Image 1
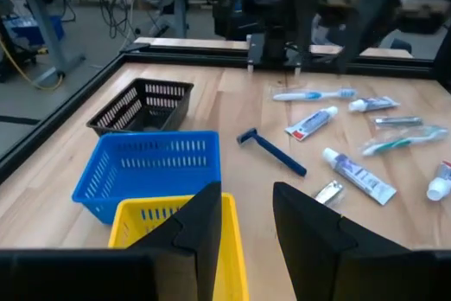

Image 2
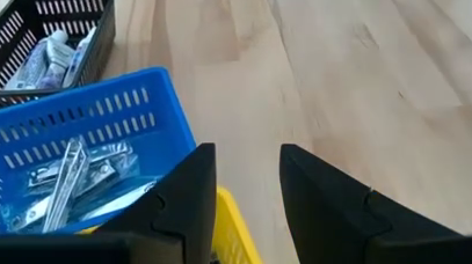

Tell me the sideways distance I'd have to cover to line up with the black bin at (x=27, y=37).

20.9cm to the left

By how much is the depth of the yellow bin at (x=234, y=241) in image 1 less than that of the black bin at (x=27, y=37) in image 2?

14.5cm

